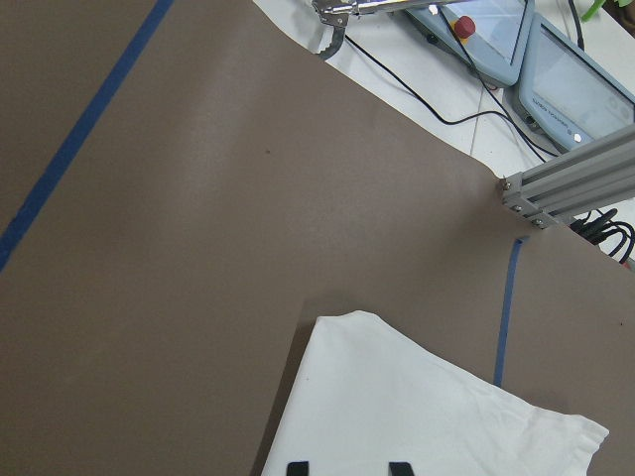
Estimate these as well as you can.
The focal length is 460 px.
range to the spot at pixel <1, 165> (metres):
0.277
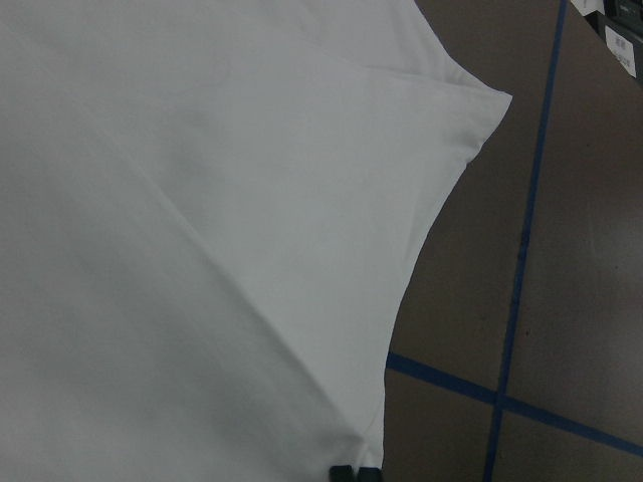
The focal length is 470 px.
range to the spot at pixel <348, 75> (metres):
0.288
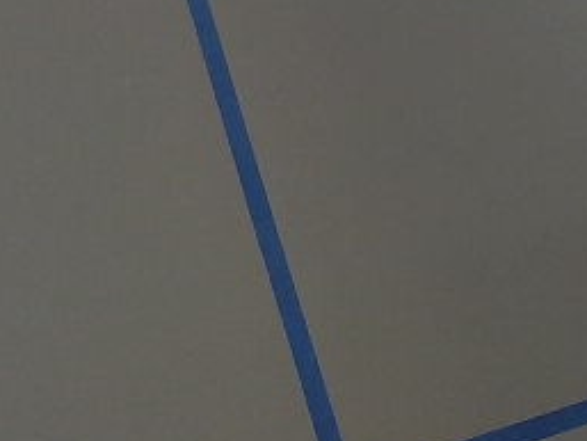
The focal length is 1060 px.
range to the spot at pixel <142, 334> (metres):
0.484
